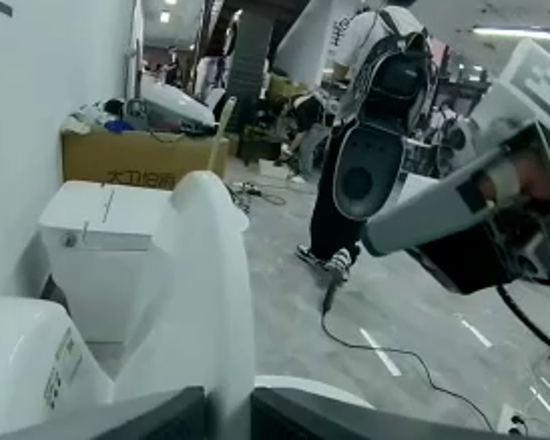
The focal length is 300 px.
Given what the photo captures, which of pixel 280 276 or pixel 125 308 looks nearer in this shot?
pixel 125 308

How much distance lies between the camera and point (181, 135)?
1414 millimetres

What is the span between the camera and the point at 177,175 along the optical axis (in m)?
1.438

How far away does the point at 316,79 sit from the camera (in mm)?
4271

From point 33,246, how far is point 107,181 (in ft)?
1.775

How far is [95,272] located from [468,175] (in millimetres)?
924

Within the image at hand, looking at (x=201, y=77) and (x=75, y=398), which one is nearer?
(x=75, y=398)

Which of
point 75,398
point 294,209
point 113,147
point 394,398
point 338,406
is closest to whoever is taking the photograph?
point 338,406

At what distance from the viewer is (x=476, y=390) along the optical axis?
1212 millimetres

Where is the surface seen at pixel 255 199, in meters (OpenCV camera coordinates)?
(-0.174, -0.189, 2.812)

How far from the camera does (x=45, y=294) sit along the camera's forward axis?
97.8 centimetres

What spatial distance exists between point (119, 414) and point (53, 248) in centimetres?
87.2

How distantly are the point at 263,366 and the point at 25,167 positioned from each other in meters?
1.118

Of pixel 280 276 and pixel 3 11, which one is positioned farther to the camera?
pixel 280 276

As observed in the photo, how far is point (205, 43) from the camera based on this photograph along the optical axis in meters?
4.564

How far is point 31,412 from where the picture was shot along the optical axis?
7.91 inches

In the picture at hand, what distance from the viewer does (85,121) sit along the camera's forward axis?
123.8cm

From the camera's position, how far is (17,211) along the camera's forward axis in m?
0.741

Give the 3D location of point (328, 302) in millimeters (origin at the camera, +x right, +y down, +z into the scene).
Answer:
(286, 429, 1568)

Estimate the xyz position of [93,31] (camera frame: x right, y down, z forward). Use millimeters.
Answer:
(-1099, -1232, 1547)

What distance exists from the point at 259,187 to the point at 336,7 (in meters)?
3.129

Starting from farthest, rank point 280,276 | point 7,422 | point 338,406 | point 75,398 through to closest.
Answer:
point 280,276 > point 75,398 > point 7,422 > point 338,406

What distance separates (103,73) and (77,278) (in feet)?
6.720
